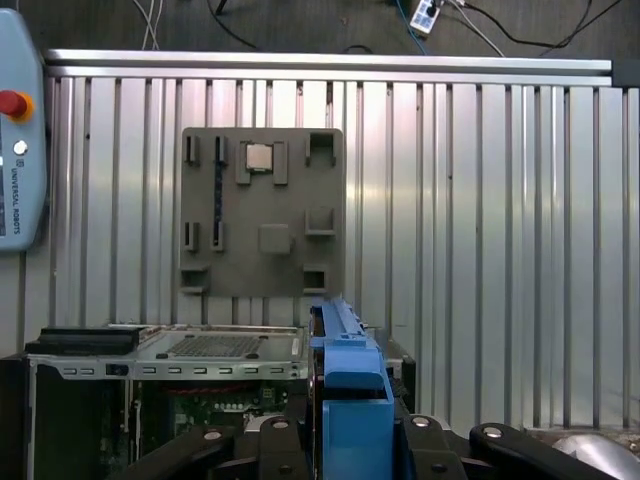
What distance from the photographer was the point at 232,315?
1.694 ft

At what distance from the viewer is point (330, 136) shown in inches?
19.25

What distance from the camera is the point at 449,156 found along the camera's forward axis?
530 millimetres

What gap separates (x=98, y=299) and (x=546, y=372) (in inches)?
23.54

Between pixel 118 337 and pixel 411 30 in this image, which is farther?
pixel 411 30

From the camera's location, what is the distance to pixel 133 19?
1.378 meters

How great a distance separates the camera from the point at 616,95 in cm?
53.1

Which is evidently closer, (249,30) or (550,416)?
(550,416)

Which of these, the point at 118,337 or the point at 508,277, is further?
the point at 508,277

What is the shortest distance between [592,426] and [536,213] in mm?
293

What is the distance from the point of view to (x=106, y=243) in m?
0.516

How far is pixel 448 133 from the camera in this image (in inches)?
20.87

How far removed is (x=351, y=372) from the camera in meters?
0.123

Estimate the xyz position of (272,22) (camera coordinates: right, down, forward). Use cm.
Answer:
(-15.7, -77.5, 137.5)

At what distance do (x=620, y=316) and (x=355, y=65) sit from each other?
0.487 m

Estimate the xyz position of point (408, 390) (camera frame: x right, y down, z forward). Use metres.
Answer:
(0.079, 0.128, 0.346)

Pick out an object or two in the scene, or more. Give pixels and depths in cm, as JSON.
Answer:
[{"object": "grey tray", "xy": [250, 275], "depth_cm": 51.0}]

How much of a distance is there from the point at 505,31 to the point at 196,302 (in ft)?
4.823
